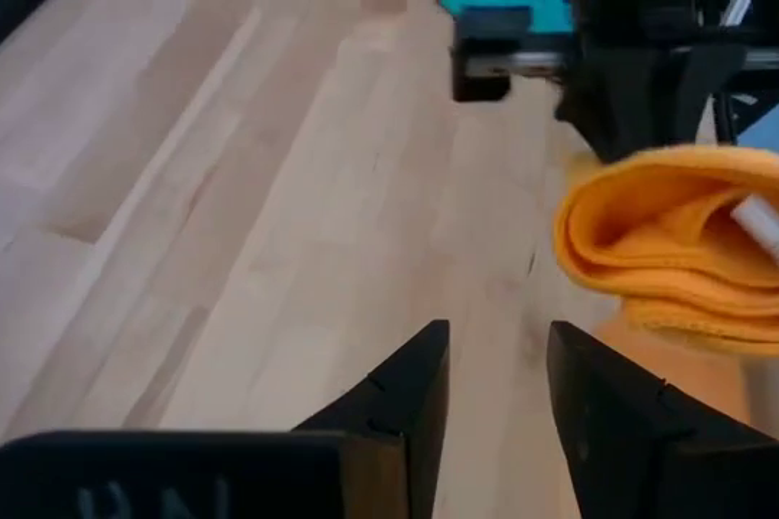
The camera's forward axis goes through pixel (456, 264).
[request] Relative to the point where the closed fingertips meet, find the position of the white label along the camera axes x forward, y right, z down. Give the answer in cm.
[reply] (1.1, 6.8, -3.2)
